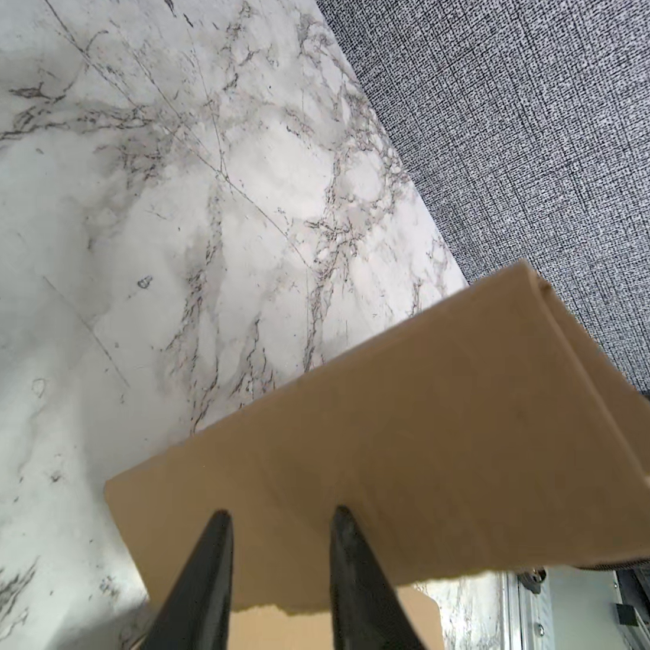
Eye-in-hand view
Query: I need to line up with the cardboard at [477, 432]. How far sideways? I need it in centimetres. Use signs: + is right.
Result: +4.0
